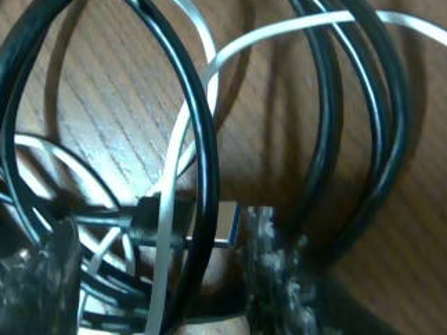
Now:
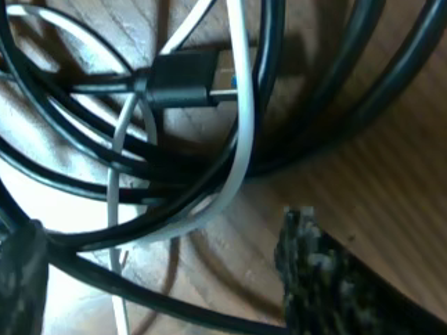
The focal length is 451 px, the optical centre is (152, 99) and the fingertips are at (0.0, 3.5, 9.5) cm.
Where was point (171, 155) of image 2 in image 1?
[143, 285]
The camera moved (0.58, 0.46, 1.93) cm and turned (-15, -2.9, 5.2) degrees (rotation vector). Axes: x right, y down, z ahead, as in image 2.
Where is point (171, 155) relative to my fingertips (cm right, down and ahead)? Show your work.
Same point in image 1: (143, 285)
Lens distortion: small
Without the rotation = (143, 285) rotated by (15, 2.9, -5.2) degrees = (176, 157)
Disparity in x = 176 - 171 = 5 px, too small to triangulate
Estimated depth ≈ 12.3 cm
Right of the camera = (x - centre x) · depth / focal length = (171 - 152) · 12.3 / 451 = 0.5 cm
Down from the camera = (y - centre y) · depth / focal length = (155 - 99) · 12.3 / 451 = 1.5 cm
Offset = (right, down, depth) - fingertips = (0.5, 1.5, 12.3) - (0.0, 3.5, 9.5) = (0.5, -2.0, 2.8) cm
Between the fingers? no
